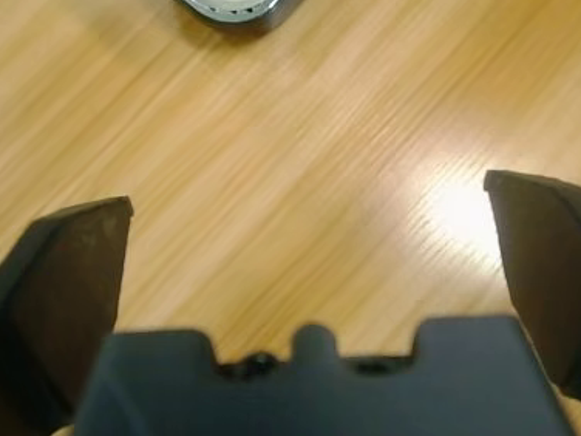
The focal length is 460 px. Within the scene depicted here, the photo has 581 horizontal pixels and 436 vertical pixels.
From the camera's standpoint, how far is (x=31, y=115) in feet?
0.897

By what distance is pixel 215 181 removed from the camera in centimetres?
26.5

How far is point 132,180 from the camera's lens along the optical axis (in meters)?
0.266

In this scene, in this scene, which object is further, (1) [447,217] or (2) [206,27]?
(2) [206,27]

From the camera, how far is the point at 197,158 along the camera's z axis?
0.267 meters

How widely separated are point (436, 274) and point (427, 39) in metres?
0.140

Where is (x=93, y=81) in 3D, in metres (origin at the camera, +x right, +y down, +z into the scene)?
(-0.115, -0.080, 0.276)

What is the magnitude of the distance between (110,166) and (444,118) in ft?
0.640

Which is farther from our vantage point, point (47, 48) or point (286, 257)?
point (47, 48)

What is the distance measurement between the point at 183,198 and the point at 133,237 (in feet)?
0.114

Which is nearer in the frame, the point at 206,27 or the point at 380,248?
the point at 380,248

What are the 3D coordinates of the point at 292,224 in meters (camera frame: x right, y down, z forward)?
(0.001, 0.004, 0.260)

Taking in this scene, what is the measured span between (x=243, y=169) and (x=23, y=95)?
0.136 meters

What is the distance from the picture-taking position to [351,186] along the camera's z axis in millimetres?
262

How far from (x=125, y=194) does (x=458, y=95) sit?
0.201m

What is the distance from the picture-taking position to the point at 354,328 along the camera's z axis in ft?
0.819

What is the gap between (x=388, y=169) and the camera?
263 mm

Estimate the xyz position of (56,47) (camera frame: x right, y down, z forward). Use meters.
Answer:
(-0.139, -0.101, 0.280)

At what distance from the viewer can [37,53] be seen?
27.9 centimetres

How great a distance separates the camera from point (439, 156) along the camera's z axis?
0.864ft

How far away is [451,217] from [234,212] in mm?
124
